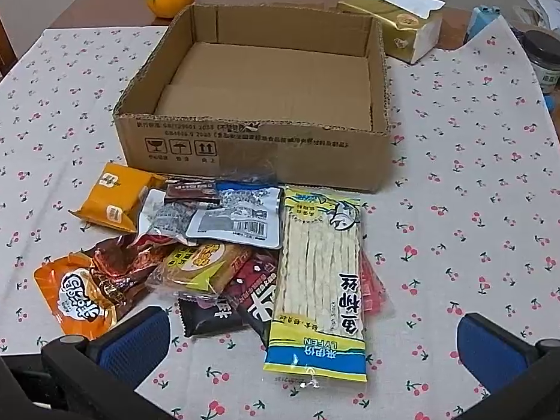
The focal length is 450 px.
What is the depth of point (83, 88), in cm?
51.8
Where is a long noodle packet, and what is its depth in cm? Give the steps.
Location: (318, 306)
Opposite edges: (278, 278), (361, 288)
Size in the image = √((361 − 278)² + (288 − 278)²) = 84 px
Real size ≈ 6.2 cm
Distance = focal length × real size / size in the image = 450 × 6.2 / 84 = 33.2 cm
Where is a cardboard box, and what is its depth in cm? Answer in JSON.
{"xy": [278, 92], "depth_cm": 51.5}
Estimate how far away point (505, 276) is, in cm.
39.1
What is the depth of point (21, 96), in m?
0.507
